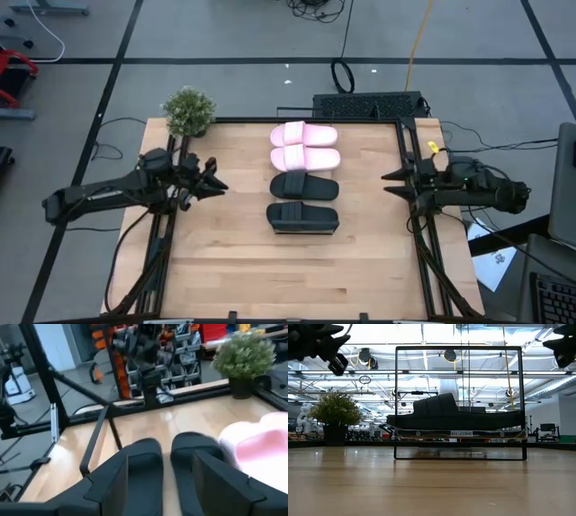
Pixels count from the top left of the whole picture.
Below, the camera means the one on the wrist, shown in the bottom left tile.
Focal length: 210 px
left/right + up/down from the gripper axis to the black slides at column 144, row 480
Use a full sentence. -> To center the black slides at column 144, row 480 on the tool axis, the gripper moves 0.1 cm to the left and 17.5 cm down.
